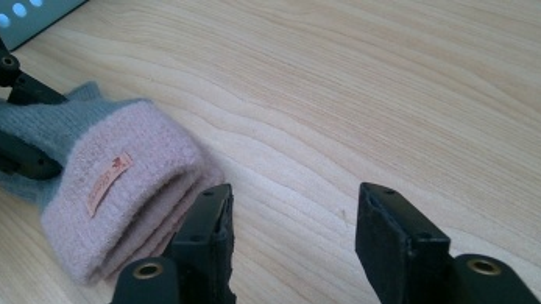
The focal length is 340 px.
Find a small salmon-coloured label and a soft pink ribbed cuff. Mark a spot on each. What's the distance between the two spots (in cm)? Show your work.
Small salmon-coloured label: at (122, 162), depth: about 15.9 cm
Soft pink ribbed cuff: at (97, 242), depth: about 14.9 cm
Offset across the image: about 3.6 cm
Depth offset = 15.9 - 14.9 = 1.0 cm
Total distance = sqrt(offset across the image^2 + depth offset^2) = sqrt(3.6^2 + 1.0^2) = 3.7 cm
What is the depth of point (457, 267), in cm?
6.8
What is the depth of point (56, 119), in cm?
17.8
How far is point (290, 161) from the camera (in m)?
0.198
